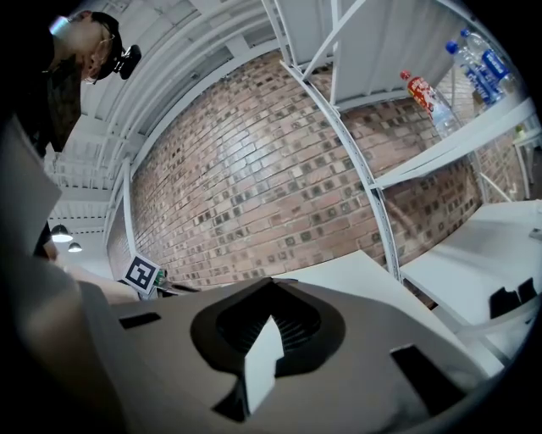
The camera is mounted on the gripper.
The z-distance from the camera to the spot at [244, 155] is 0.681 meters.
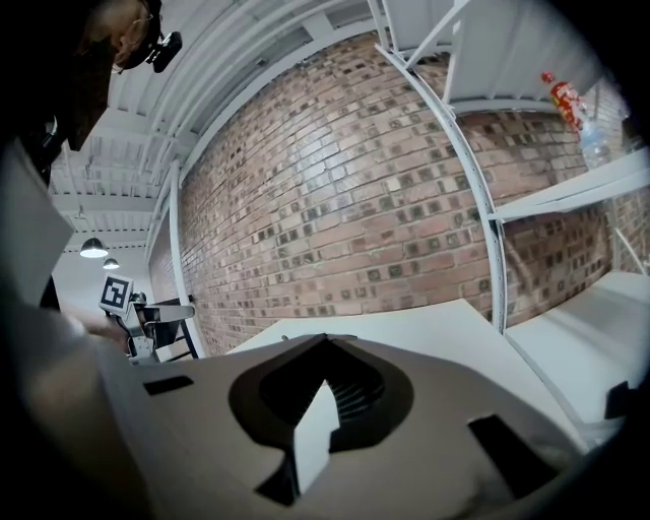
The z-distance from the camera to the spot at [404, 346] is 0.313 meters.
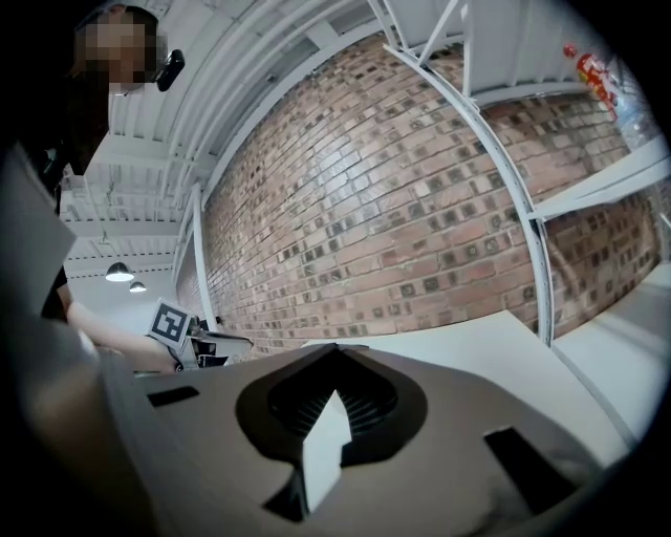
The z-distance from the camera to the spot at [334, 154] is 0.611 meters.
